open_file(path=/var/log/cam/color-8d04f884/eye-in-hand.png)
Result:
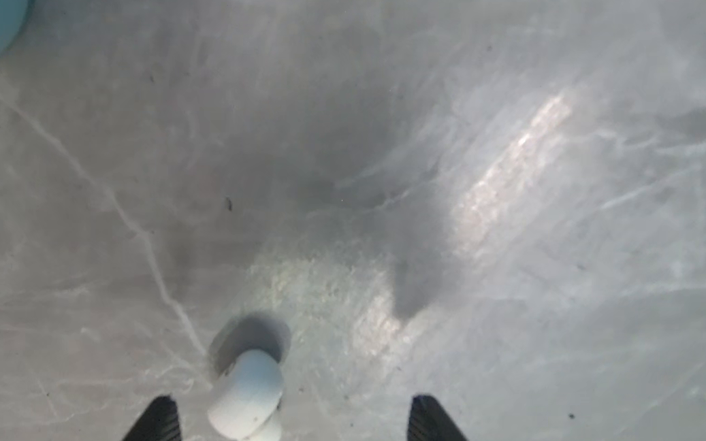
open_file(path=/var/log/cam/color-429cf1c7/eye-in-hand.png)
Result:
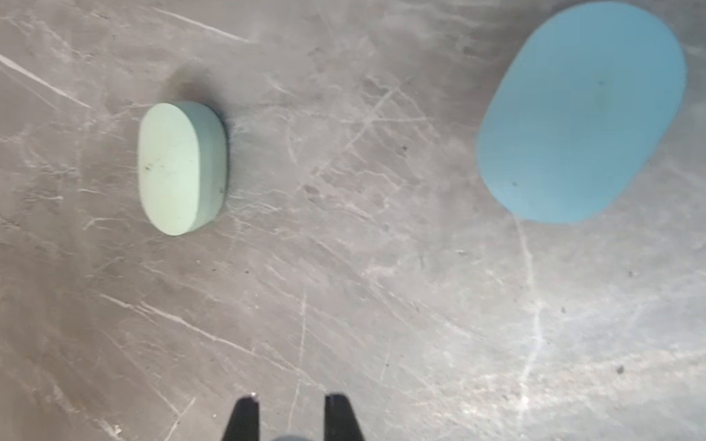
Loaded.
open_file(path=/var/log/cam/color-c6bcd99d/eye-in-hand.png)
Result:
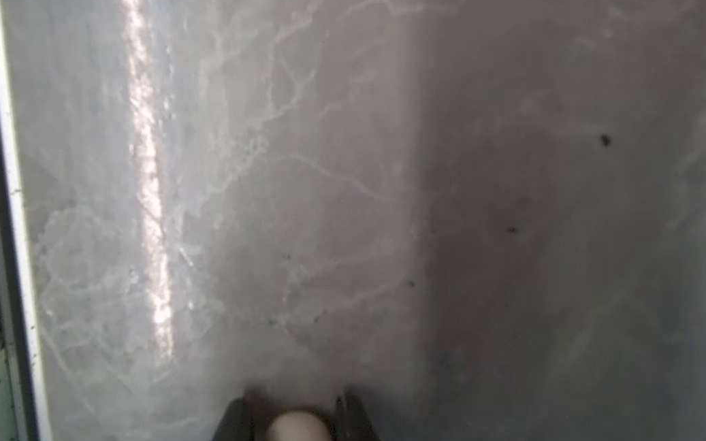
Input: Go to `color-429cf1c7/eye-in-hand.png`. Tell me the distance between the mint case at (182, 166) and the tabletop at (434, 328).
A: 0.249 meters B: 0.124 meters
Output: B
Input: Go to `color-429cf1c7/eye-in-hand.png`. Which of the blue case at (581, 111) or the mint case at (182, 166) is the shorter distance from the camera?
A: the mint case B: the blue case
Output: B
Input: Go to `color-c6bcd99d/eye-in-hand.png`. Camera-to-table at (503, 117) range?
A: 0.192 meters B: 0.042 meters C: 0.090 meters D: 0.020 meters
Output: C
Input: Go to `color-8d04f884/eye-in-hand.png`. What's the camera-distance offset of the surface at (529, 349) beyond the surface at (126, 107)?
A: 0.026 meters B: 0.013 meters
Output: A
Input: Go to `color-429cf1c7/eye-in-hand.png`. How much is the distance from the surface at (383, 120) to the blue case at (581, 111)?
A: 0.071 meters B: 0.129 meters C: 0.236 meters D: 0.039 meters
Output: A
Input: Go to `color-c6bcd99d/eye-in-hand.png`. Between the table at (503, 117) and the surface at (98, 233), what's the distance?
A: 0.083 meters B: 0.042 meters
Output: A
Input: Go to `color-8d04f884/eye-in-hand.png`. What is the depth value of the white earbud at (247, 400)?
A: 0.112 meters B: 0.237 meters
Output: A
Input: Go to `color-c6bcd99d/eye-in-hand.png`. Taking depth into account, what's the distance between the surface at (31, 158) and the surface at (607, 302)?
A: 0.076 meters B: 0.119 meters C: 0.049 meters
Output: B
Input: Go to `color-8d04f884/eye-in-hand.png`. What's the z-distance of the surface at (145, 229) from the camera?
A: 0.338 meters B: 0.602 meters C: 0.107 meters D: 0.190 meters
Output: C
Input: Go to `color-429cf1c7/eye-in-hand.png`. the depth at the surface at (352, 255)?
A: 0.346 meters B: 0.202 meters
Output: B
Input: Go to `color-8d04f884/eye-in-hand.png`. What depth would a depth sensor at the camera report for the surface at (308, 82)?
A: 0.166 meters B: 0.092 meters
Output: B
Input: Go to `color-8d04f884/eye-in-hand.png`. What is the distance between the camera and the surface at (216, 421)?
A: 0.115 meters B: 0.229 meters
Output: A
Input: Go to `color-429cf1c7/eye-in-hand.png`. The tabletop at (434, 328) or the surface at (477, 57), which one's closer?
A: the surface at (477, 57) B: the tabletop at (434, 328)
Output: A
